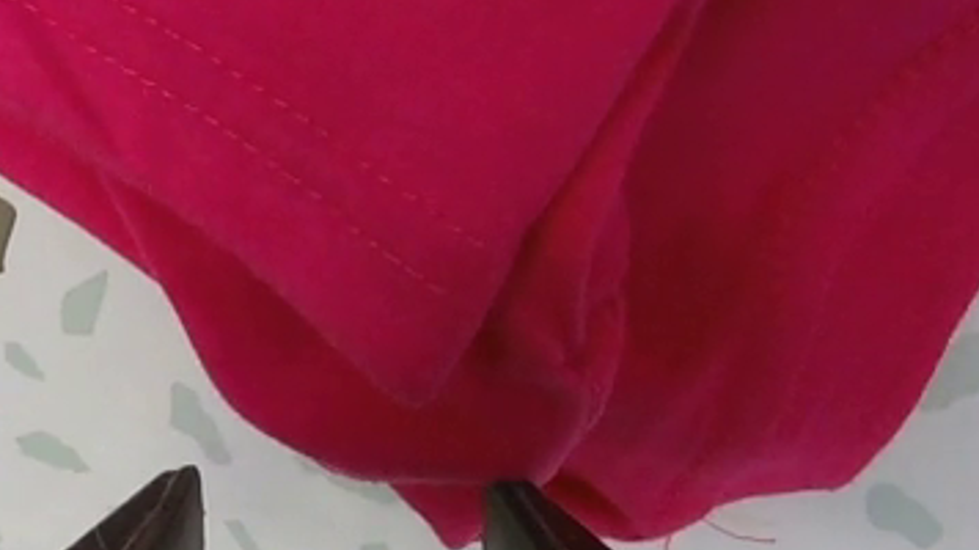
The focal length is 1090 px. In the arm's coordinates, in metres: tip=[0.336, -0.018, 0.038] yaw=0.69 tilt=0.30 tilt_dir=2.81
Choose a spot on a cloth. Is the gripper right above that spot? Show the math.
Cloth: pixel (372, 6)
Spot straight below the gripper: (343, 480)
Offset right in the image ≈ 0.003 m
Offset up in the image ≈ 0.065 m
Image right, in the arm's axes = (cos(yaw), sin(yaw)) = (cos(0.69), sin(0.69)) = (0.771, 0.637)
Image up, in the arm's axes = (-sin(yaw), cos(yaw)) = (-0.637, 0.771)
Move = offset right × image right + offset up × image up = 0.003 × (0.771, 0.637) + 0.065 × (-0.637, 0.771) = (-0.039, 0.052) m
Goal = tip + move = (0.336, -0.018) + (-0.039, 0.052) = (0.297, 0.034) m
Distance to move = √((-0.039)² + 0.052²) = 0.065 m
Lined up (within 0.02 m)? 0.065 ≥ 0.02, so no
